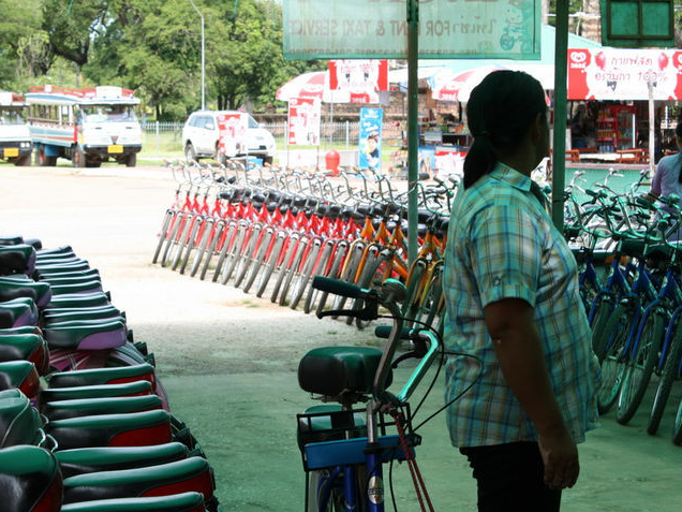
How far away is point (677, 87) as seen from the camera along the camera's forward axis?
20.2 meters

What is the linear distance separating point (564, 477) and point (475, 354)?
365mm

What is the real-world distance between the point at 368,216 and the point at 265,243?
1712mm

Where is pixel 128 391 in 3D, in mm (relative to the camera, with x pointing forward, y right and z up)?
(4076, -768, -487)

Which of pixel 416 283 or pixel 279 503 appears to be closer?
pixel 279 503

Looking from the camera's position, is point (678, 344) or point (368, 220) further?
point (368, 220)

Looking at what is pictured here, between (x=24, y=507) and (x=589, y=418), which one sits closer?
(x=24, y=507)

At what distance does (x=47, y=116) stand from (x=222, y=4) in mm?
18543

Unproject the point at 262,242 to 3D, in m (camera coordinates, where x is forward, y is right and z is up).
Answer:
(12.05, -0.84, 0.15)

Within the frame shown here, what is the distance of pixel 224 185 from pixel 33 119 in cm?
2859

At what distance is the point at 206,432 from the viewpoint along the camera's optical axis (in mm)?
6679

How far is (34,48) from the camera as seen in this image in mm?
53874

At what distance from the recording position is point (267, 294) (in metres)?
12.0

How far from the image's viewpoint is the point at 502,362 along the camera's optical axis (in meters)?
2.61

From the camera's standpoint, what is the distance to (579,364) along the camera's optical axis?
9.14 feet

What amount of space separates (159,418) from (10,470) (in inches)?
62.3

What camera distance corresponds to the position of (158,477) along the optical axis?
10.3ft

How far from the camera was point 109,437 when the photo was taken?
3.61 metres

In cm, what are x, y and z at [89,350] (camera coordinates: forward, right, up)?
(529, -118, -44)

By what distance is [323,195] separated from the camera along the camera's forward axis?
12162 mm

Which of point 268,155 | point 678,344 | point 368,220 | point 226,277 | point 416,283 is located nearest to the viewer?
point 678,344

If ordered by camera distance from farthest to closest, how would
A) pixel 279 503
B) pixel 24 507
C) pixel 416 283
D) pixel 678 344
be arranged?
pixel 416 283, pixel 678 344, pixel 279 503, pixel 24 507

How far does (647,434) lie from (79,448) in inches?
162
